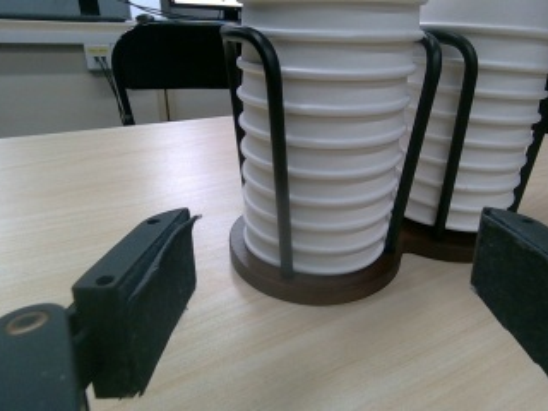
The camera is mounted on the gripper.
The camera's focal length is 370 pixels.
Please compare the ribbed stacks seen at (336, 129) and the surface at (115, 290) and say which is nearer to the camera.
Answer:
surface at (115, 290)
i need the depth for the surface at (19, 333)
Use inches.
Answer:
2.4
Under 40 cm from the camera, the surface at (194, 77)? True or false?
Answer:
False.
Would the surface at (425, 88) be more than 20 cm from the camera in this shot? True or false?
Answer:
False.
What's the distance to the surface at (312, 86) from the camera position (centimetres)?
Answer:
15.3
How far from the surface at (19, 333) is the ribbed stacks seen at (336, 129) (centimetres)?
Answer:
13.2
